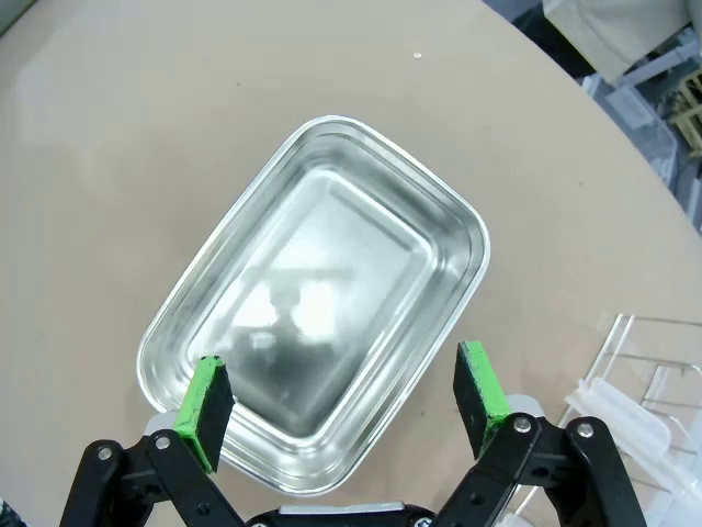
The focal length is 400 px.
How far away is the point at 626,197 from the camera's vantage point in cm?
32.7

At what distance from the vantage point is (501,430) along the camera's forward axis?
0.090m

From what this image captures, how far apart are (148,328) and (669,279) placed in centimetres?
47.2

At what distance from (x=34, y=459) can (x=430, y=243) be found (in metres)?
0.334

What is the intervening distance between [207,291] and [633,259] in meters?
0.371

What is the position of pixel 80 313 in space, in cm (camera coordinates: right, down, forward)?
(-18.3, 2.8, 22.0)

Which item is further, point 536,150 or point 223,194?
point 536,150

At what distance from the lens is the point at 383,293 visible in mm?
261

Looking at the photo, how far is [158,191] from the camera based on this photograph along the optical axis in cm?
24.1

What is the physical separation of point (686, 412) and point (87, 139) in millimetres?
636

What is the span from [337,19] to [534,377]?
0.328 meters

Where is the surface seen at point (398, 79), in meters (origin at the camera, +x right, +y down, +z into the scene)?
(0.034, -0.149, 0.286)

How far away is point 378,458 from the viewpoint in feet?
0.814

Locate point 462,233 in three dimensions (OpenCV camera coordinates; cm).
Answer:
(6.9, -2.5, 25.2)

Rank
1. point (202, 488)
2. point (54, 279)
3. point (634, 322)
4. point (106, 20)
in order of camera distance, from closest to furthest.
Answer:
point (202, 488) → point (54, 279) → point (106, 20) → point (634, 322)

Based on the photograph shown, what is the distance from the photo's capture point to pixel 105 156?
0.769 ft

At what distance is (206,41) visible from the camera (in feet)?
0.850

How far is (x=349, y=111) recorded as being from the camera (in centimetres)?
27.5

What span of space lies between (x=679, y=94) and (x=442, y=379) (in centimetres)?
185.3

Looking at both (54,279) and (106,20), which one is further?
(106,20)

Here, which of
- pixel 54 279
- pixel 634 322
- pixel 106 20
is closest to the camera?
pixel 54 279

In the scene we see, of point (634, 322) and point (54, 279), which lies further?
point (634, 322)

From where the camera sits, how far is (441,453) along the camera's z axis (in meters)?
0.257
